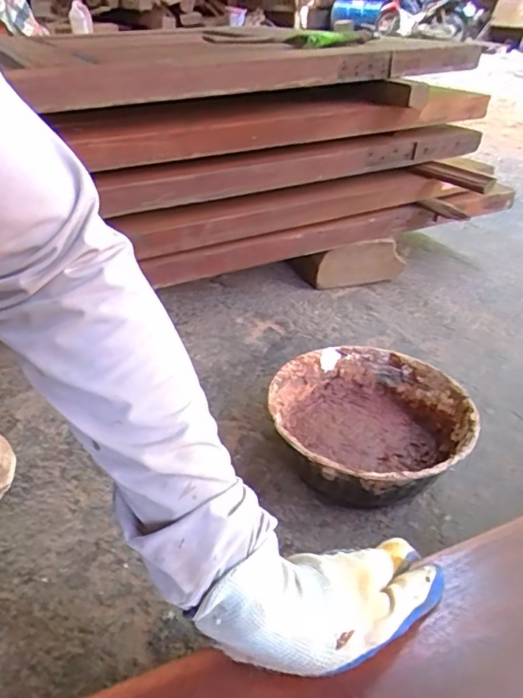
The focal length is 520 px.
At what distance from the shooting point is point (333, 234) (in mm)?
847

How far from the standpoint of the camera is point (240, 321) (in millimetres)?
822

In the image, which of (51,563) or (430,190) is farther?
(430,190)

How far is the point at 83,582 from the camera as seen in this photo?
1.454ft

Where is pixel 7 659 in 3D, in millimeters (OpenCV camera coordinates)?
(-190, 232, 391)

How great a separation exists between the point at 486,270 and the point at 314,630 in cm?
95.6

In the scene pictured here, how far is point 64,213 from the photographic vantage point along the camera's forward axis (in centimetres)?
24.9

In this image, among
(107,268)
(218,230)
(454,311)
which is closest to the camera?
(107,268)

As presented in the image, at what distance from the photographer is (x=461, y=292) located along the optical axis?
95.3cm

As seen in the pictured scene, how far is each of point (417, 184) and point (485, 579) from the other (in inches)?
29.27

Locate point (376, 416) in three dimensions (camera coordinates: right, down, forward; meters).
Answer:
(0.134, 0.078, 0.610)

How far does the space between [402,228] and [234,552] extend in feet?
2.575

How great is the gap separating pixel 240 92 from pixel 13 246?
0.582 meters

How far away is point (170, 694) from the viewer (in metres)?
0.272

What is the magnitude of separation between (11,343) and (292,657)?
21.4 centimetres

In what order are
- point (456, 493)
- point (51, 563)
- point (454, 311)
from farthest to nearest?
point (454, 311) > point (456, 493) > point (51, 563)

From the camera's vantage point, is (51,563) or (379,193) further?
(379,193)

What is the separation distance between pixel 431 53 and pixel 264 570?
100.4 centimetres

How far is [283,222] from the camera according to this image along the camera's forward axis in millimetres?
817

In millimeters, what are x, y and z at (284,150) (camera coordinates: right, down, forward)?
(34, -295, 779)

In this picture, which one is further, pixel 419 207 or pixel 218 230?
pixel 419 207

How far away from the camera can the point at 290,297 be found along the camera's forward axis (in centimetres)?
89.0

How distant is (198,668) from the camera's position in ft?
0.932
